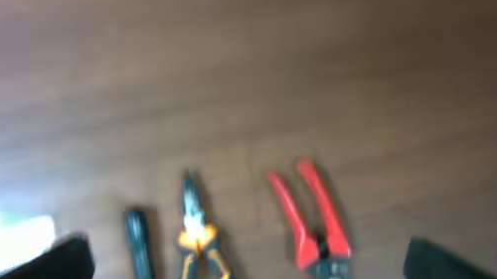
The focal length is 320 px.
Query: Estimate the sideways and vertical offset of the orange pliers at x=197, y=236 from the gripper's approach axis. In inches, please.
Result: The in-plane displacement from the gripper axis to the orange pliers at x=197, y=236 amounts to 2.0 inches left and 5.6 inches down.
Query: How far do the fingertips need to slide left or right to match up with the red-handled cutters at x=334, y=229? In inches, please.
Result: The side-to-side move that centers the gripper on the red-handled cutters at x=334, y=229 is 3.1 inches right.
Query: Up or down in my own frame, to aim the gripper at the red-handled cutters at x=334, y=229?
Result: For pointing at the red-handled cutters at x=334, y=229, the required vertical shift in the gripper's own frame is down.
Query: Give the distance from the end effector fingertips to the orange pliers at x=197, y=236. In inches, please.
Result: Straight-line range from the fingertips to the orange pliers at x=197, y=236: 8.8 inches.
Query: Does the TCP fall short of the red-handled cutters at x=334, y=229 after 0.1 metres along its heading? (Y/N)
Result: Y
